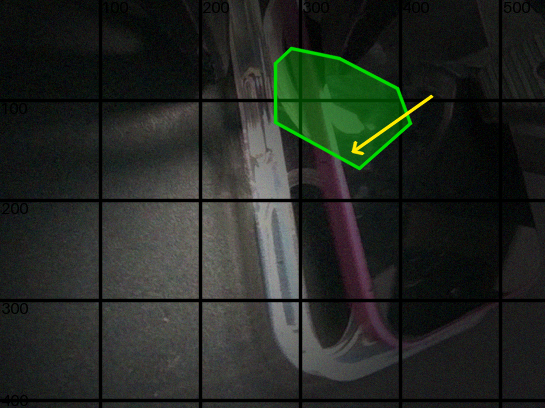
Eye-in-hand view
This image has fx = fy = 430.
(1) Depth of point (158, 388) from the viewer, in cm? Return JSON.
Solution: {"estimate_cm": 7.8}
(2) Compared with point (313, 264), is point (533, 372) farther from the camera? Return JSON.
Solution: {"estimate": true}
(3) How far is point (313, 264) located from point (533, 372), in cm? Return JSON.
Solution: {"estimate_cm": 11.3}
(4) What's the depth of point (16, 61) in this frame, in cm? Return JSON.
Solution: {"estimate_cm": 7.4}
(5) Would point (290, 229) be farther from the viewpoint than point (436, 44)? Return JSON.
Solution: {"estimate": false}
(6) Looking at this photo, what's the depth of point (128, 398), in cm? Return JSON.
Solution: {"estimate_cm": 7.5}
